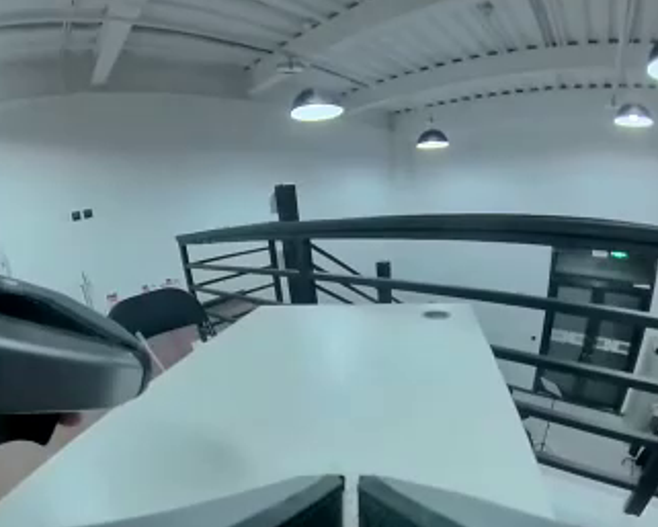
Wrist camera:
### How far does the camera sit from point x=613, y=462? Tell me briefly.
Along the camera's viewing axis, point x=613, y=462 is 2.18m out.

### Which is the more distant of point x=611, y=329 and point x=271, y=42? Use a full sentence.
Given point x=611, y=329 and point x=271, y=42, the farther one from the lens is point x=611, y=329.

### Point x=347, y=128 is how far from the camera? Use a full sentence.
As far as I can tell, point x=347, y=128 is 5.48m from the camera.

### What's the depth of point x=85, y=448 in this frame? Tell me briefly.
The distance between the lens and point x=85, y=448 is 0.32m.

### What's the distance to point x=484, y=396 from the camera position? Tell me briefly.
From the viewpoint of this photo, point x=484, y=396 is 0.36m away.

